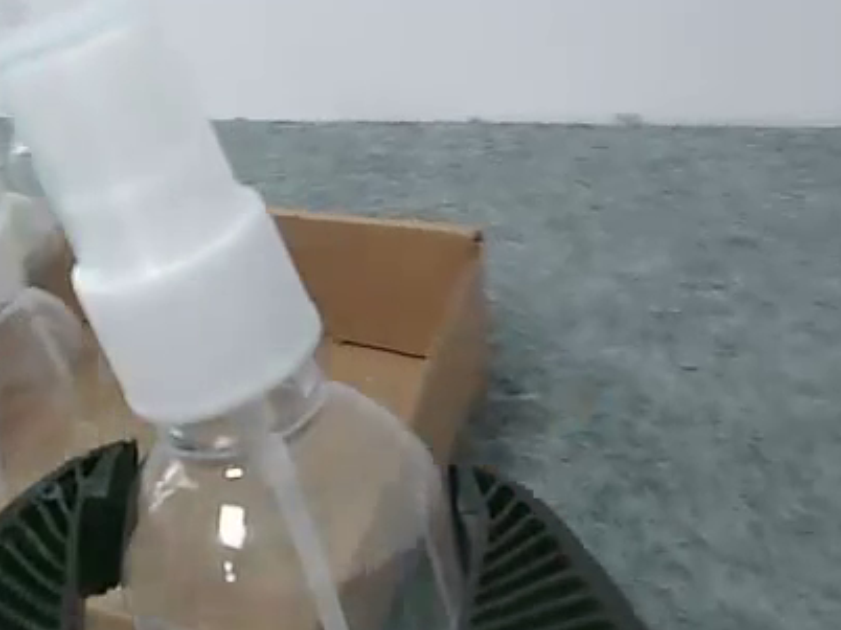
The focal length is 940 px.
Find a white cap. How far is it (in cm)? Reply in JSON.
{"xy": [197, 306], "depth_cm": 9.4}
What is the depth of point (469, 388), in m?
0.29
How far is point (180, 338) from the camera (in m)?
0.10
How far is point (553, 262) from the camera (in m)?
0.35
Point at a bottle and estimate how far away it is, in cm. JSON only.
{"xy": [296, 574], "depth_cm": 10.6}
